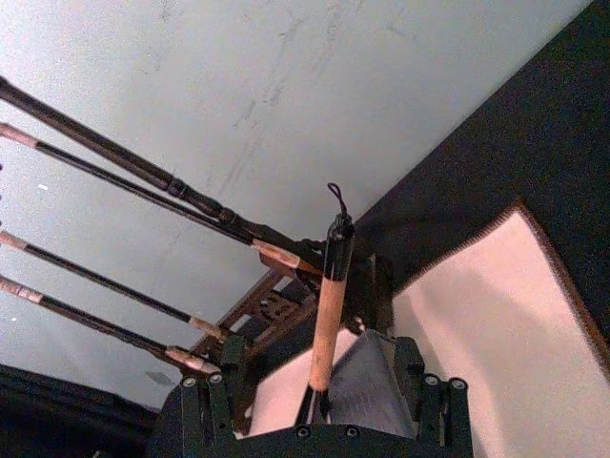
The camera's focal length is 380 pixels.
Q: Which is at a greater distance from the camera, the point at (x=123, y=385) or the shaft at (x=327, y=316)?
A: Comparing the shaft at (x=327, y=316) and the point at (x=123, y=385), the more distant object is the point at (x=123, y=385).
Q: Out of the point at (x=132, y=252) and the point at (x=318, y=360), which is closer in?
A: Depth-wise, of the point at (x=132, y=252) and the point at (x=318, y=360), the nearer is the point at (x=318, y=360).
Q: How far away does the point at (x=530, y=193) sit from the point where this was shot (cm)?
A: The point at (x=530, y=193) has a depth from the camera of 25.0 cm.
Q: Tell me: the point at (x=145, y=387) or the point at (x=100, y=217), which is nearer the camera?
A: Between the point at (x=145, y=387) and the point at (x=100, y=217), the one that comes first in depth is the point at (x=100, y=217).
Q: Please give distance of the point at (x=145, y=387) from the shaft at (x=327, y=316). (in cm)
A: The distance separating the point at (x=145, y=387) and the shaft at (x=327, y=316) is roughly 89.4 cm.
